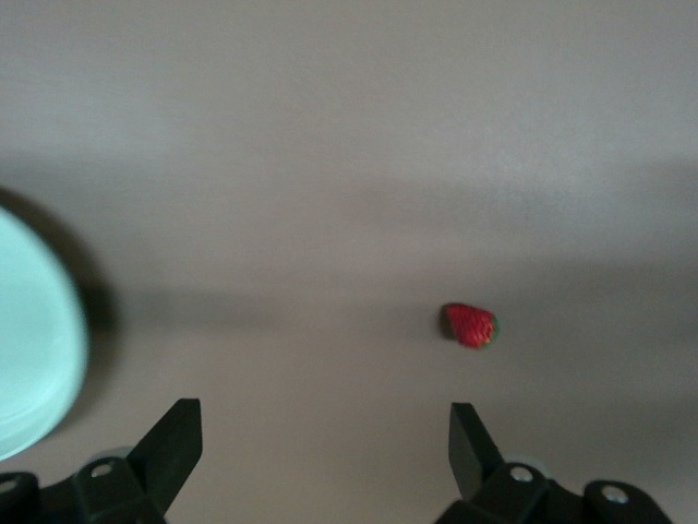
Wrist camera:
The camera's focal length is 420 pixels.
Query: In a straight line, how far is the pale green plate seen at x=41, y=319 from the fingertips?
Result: ~243 mm
